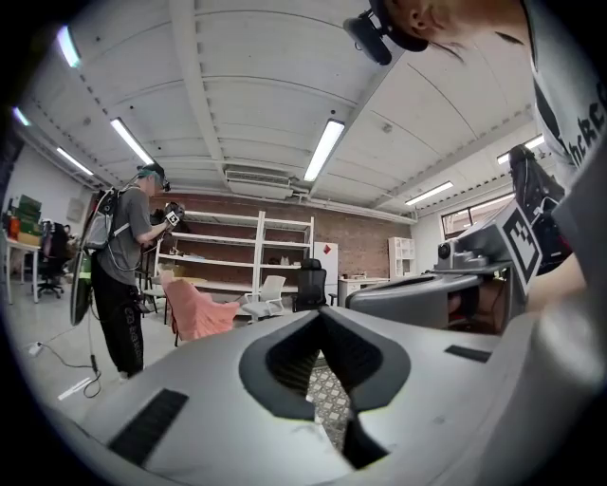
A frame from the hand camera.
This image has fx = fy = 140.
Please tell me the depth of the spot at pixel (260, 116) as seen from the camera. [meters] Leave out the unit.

1.39

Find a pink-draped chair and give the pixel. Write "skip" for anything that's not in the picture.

(194, 309)

